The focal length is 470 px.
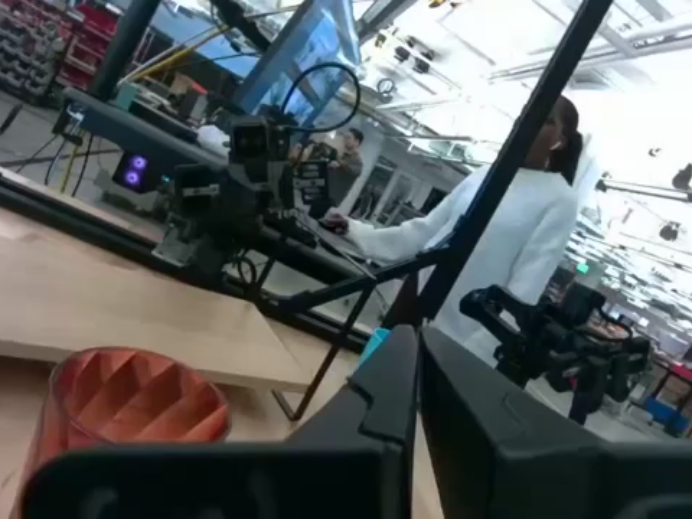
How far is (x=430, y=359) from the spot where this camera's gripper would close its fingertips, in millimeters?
23

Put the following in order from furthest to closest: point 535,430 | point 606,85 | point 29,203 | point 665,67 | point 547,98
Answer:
point 606,85 → point 665,67 → point 547,98 → point 29,203 → point 535,430

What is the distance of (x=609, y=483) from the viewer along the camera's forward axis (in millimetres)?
34

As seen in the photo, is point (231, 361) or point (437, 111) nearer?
point (231, 361)

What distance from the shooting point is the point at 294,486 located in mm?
35

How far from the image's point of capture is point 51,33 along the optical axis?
3.856 meters

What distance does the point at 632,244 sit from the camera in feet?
12.607

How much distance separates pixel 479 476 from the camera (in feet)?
0.204

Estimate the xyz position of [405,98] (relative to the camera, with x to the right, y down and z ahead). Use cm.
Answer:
(61.5, -163.5, 472.8)

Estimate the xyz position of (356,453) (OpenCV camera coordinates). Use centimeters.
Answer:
(0.1, 1.4, 3.4)

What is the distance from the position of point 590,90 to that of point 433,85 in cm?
148.6

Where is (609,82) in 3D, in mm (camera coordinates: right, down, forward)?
(2171, -1458, 3705)

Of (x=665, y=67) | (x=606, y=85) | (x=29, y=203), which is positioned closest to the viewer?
(x=29, y=203)

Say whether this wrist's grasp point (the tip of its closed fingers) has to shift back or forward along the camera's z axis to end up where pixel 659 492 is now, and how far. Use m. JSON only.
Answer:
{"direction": "back", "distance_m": 0.075}

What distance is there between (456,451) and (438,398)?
0.035 ft

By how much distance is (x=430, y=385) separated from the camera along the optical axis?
0.283 feet

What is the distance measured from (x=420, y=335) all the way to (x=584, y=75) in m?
4.348

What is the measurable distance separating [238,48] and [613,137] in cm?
362.1

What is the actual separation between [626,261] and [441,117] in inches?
88.28

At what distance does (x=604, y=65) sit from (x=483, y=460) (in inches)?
166.70

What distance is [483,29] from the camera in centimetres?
413.4

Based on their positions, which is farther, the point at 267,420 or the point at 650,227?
the point at 650,227

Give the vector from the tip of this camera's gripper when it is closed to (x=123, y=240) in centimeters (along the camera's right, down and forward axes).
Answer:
(-33.4, -4.8, 57.8)

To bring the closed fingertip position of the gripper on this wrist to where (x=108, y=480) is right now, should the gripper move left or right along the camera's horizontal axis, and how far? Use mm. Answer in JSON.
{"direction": "left", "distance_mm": 35}

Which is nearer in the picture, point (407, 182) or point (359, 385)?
point (359, 385)

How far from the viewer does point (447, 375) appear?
0.077m

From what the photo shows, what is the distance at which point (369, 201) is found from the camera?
15.251 ft
